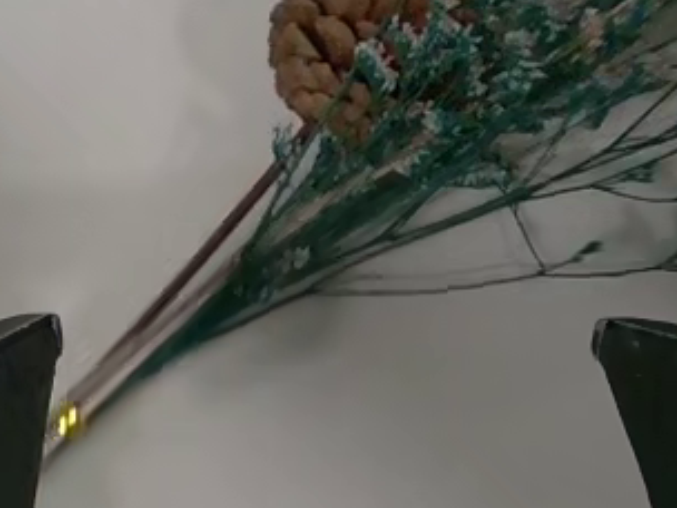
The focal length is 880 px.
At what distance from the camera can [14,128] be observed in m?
0.187

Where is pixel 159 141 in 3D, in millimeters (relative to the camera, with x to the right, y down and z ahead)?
(-38, -24, 187)

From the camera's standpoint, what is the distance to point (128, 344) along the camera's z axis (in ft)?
0.582

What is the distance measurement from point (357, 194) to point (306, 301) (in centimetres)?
2.4

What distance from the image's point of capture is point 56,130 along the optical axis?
0.615ft

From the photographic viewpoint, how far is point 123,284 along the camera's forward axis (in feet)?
0.590

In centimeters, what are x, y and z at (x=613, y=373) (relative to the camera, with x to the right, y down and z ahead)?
(3.2, 1.4, 10.5)

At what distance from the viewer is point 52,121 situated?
188 mm

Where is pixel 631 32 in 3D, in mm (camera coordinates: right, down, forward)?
(53, -41, 166)

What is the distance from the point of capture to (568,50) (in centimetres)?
16.4

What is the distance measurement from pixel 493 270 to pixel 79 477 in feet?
0.303

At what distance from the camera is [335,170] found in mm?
173

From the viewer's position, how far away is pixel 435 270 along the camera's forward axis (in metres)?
0.182

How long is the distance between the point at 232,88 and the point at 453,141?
52 mm

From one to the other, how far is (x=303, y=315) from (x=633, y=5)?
0.085m

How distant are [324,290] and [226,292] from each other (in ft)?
0.066

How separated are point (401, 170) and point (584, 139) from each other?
44 mm

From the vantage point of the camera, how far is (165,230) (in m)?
0.183
